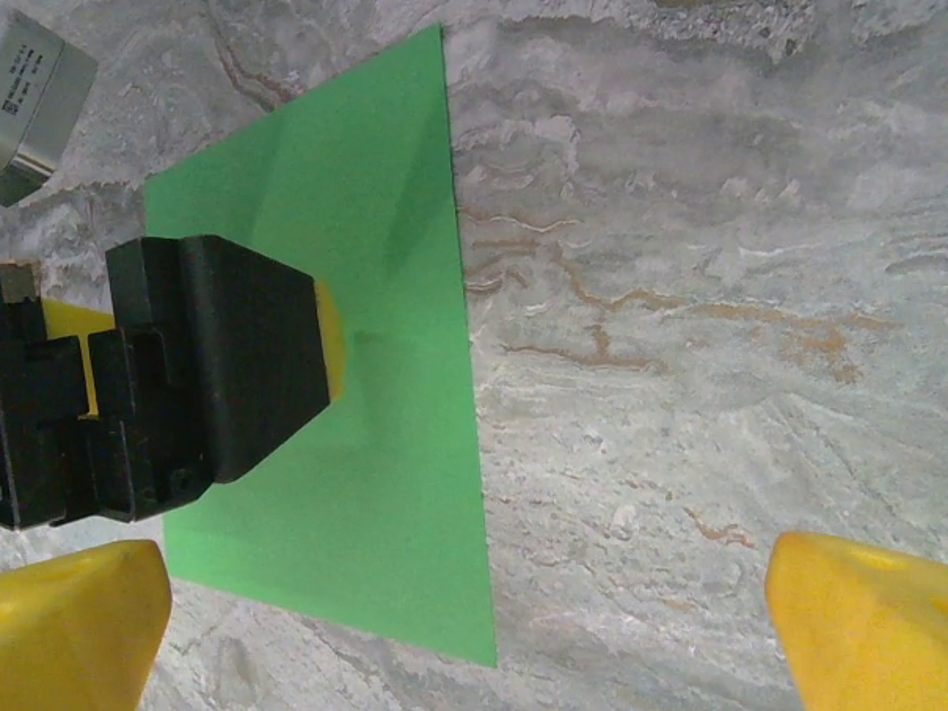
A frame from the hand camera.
the paper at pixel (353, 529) depth along approach from fingertips: 97 millimetres
fingertip-to-paper lateral offset: 39 millimetres to the left
